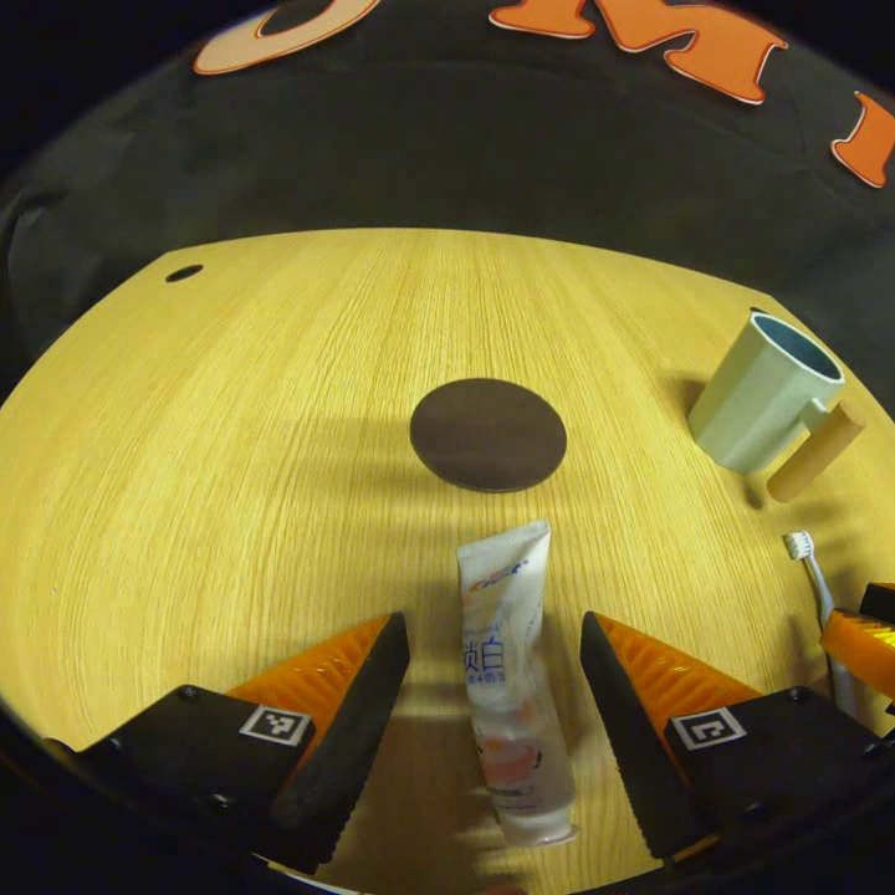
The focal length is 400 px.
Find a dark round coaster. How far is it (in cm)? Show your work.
Location: (487, 433)
Edge pixels: (409, 435), (566, 435)
Size in pixels = 566 - 409 = 157 px
Physical size: about 8.6 cm
Distance from the camera = focal length * physical size / size in pixels = 400 * 8.6 / 157 = 21.9 cm
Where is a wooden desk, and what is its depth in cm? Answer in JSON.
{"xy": [221, 423], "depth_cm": 18.9}
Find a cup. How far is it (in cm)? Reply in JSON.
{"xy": [757, 390], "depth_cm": 18.9}
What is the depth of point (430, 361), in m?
0.249
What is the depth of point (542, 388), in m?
0.249
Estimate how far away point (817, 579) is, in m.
0.177
